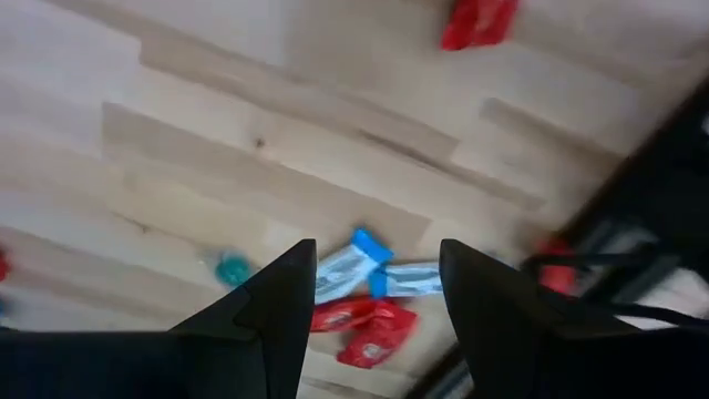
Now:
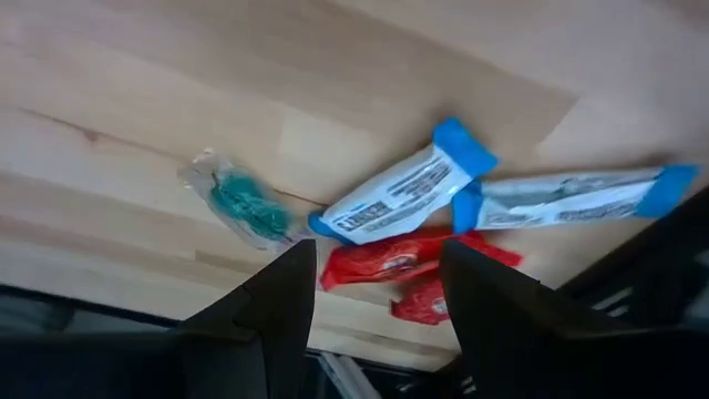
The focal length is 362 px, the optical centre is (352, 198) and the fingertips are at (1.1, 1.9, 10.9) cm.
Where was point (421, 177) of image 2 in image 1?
[347, 262]
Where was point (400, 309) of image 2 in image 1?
[342, 356]
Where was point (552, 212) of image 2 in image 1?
[428, 285]
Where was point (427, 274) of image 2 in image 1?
[358, 326]
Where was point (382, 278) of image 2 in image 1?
[328, 329]
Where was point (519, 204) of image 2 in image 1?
[408, 280]
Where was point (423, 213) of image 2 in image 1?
[350, 284]
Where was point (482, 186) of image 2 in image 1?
[385, 268]
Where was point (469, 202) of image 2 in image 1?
[379, 278]
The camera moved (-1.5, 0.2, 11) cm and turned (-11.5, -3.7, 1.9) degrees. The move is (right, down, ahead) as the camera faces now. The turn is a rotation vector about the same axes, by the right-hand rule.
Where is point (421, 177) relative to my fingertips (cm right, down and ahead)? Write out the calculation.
In image 1: (347, 262)
Lens distortion: small
Without the rotation = (347, 262) rotated by (11.5, 3.7, -1.9) degrees = (371, 188)
Disparity in x = 371 − 421 = -50 px
Pixels from centre = 371 − 352 = 19 px
Depth = (focal length × move right − pixels from centre × move ahead) / disparity = (362 × (-1.5) − 19 × 11) / (-50) = (-543 − 209) / (-50) = -752 / (-50) = 15.0 cm
Right of the camera = (x − centre x) × depth / focal length = (421 − 352) × 15.0 / 362 = 2.9 cm
Down from the camera = (y − centre y) × depth / focal length = (177 − 198) × 15.0 / 362 = -0.9 cm
From the fingertips = (right, down, depth) − fingertips = (2.9, -0.9, 15.0) − (1.1, 1.9, 10.9) = (1.8, -2.8, 4.1) cm
If I closed now, would that point be between the fingertips? no
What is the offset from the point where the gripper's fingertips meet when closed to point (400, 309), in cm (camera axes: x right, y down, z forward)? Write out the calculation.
In image 1: (342, 356)
Lens distortion: small
Without the rotation = (342, 356) rotated by (11.5, 3.7, -1.9) degrees = (369, 275)
Disparity in y = 275 − 309 = -34 px
Pixels from centre = 275 − 198 = 77 px
Depth = (focal length × move down − pixels from centre × move ahead) / disparity = (362 × 0.2 − 77 × 11) / (-34) = (72.4 − 847) / (-34) = -774.6 / (-34) = 22.8 cm
Right of the camera = (x − centre x) × depth / focal length = (400 − 352) × 22.8 / 362 = 3.0 cm
Down from the camera = (y − centre y) × depth / focal length = (309 − 198) × 22.8 / 362 = 7.0 cm
From the fingertips = (right, down, depth) − fingertips = (3.0, 7.0, 22.8) − (1.1, 1.9, 10.9) = (1.9, 5.1, 11.9) cm
If I closed now, would that point be between the fingertips? no
